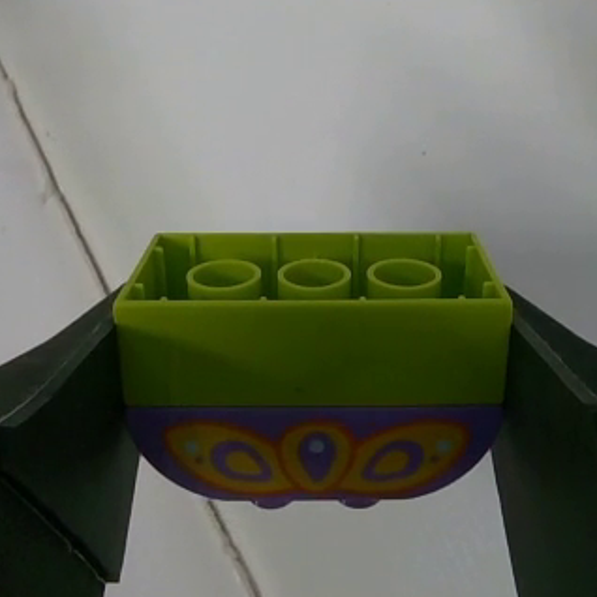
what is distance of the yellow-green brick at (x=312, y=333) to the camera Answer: 4.6 in.
